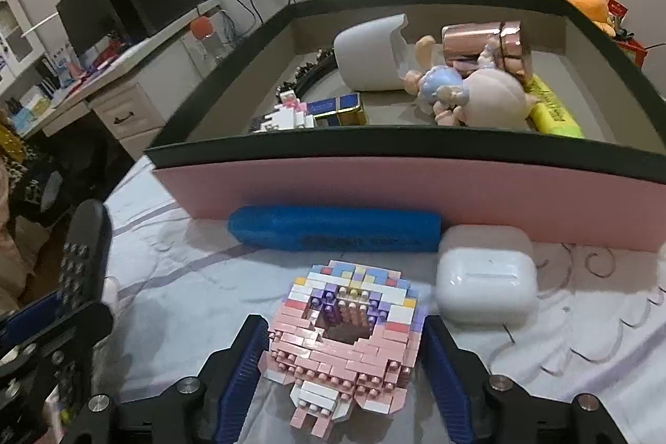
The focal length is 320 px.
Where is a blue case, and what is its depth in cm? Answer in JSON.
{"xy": [337, 231], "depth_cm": 14.1}
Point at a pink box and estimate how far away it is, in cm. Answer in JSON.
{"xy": [426, 192], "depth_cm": 12.5}
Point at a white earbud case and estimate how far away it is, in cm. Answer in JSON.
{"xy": [487, 284], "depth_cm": 11.2}
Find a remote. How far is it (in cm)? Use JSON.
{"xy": [84, 250], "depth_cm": 12.0}
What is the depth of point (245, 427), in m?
0.116
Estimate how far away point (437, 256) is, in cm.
14.2
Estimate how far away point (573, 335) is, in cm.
10.4
